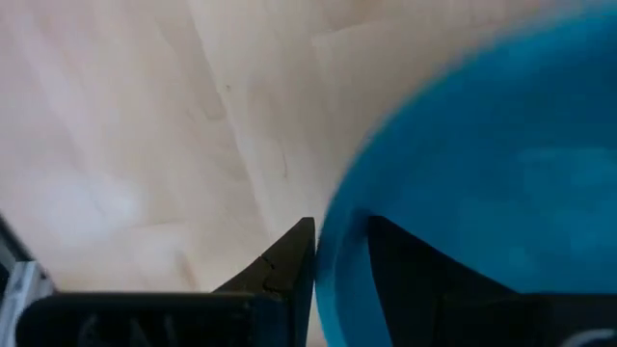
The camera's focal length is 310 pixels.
Q: how do i move the hand so it points straight at the teal-blue bowl at pixel (482,173), left/right and up/down
A: right 0.056m and up 0.014m
Q: Measured only along the gripper's pointing direction, how far away from the fingertips is the teal-blue bowl at pixel (482,173)?
A: around 0.016m
